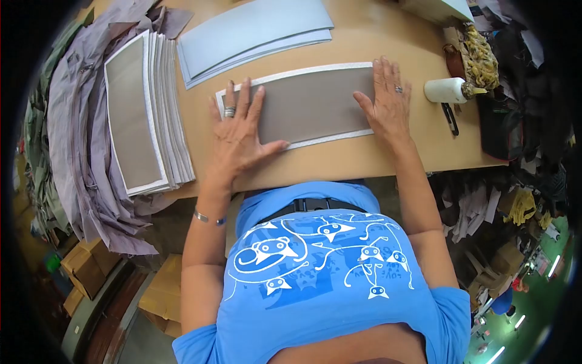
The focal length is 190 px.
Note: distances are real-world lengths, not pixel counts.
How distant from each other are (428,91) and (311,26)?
0.242m

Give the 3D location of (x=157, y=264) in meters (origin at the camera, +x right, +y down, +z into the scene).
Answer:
(-1.532, 0.800, 1.471)

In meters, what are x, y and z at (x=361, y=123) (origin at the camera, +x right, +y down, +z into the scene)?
(0.111, -0.117, 0.296)

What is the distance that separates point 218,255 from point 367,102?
33.0 cm

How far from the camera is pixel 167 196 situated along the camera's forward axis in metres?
0.329

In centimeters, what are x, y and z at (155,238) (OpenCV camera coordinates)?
(-130.4, 43.5, 128.1)

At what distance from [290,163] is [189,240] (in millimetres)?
217

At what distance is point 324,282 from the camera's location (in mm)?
167

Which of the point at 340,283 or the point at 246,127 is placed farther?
the point at 246,127

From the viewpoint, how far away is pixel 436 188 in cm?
66.1

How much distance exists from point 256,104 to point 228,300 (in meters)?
0.262

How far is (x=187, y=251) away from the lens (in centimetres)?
25.7

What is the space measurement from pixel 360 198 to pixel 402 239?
0.387 ft

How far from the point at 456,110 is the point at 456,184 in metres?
0.520

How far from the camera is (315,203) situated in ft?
0.902

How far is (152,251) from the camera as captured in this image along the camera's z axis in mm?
327

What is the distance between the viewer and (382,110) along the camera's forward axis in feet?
0.785

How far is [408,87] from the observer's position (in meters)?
0.244

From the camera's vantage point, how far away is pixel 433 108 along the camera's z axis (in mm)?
278
